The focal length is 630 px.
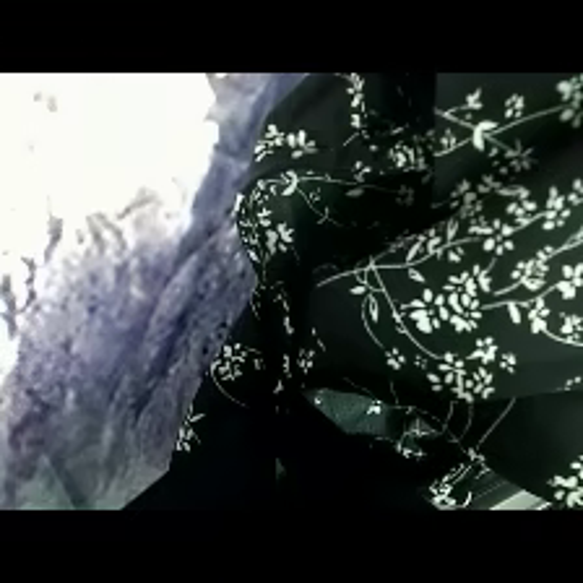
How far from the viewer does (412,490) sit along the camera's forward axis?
0.122 meters

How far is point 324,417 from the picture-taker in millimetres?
164

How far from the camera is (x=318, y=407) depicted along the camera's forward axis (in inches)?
6.61
